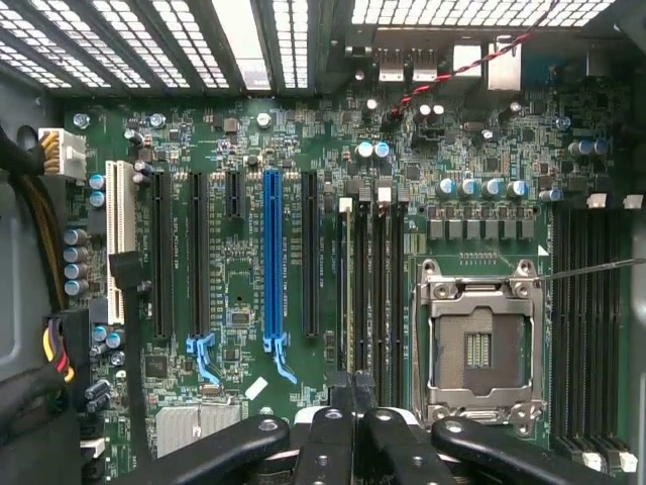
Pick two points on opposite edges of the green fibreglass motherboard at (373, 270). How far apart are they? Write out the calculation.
Real size ≈ 27.9 cm
Edges: (87, 277), (580, 265)
Size in pixels = √((580 - 87)² + (277 - 265)²) = 493 px
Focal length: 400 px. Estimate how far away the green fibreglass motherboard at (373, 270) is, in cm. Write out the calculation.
Depth = focal length · real size / size in pixels = 400 · 27.9 / 493 = 22.6 cm
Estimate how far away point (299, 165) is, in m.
0.224
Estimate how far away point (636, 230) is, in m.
0.230
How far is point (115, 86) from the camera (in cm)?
20.5
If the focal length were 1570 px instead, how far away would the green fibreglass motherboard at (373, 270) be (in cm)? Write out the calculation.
Depth = focal length · real size / size in pixels = 1570 · 27.9 / 493 = 88.8 cm
